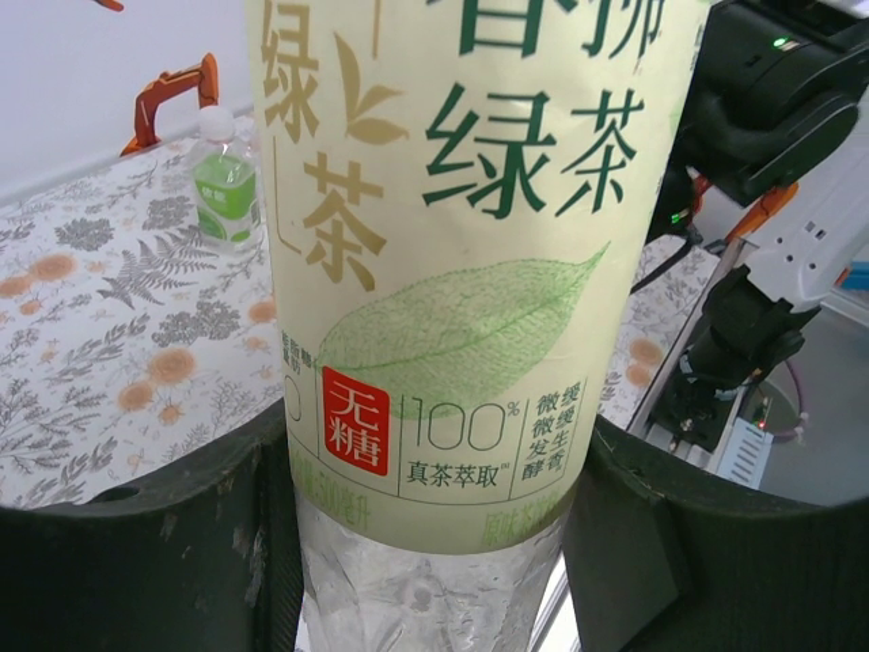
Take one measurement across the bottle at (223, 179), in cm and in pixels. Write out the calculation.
Real size: about 16.0 cm
Opposite edges: (218, 107), (229, 252)
Size in the image = sqrt((229 - 218)^2 + (252 - 107)^2) = 145 px
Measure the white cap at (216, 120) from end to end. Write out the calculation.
Real size: about 3.5 cm
Opposite edges: (216, 105), (216, 141)
Size in the image = 141 - 105 = 36 px
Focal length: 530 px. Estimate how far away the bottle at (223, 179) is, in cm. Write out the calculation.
Distance = focal length * real size / size in the image = 530 * 16.0 / 145 = 58.5 cm
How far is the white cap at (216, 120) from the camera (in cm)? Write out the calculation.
Distance = focal length * real size / size in the image = 530 * 3.5 / 36 = 51.5 cm
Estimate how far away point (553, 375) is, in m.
0.07
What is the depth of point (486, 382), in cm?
7.2
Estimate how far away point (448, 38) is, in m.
0.05
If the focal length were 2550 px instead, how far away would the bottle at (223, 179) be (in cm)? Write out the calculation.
Distance = focal length * real size / size in the image = 2550 * 16.0 / 145 = 281.4 cm
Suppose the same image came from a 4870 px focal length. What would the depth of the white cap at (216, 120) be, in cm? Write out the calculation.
Distance = focal length * real size / size in the image = 4870 * 3.5 / 36 = 473.5 cm
